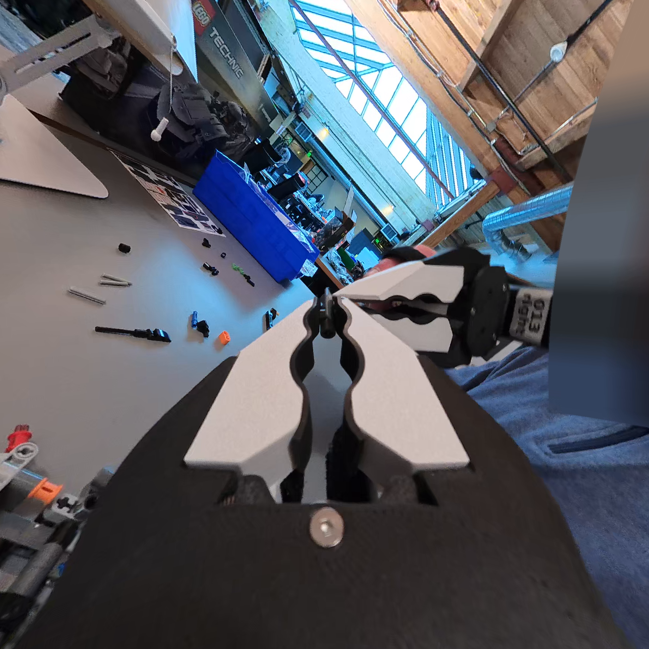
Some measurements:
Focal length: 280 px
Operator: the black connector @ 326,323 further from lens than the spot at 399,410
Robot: Yes
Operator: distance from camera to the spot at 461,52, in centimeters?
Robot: The depth is 357.7 cm.
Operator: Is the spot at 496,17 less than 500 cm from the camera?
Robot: Yes
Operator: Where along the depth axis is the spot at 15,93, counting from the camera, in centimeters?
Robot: I'd estimate 35.0 cm.
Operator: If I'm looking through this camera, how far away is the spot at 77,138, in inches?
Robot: The depth is 15.6 in.
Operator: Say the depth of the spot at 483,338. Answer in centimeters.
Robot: It's 22.4 cm away.
